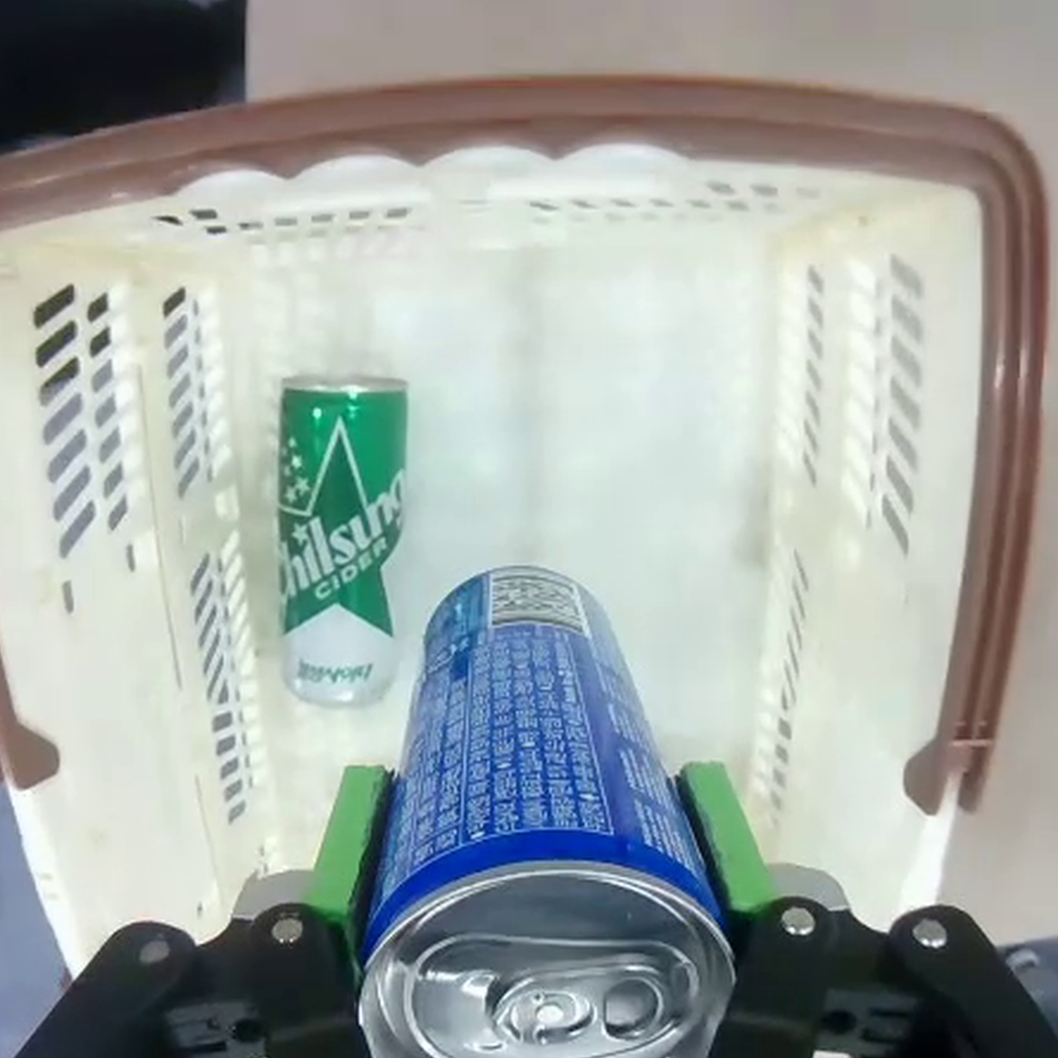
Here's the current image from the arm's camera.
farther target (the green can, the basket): green can
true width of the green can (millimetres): 46
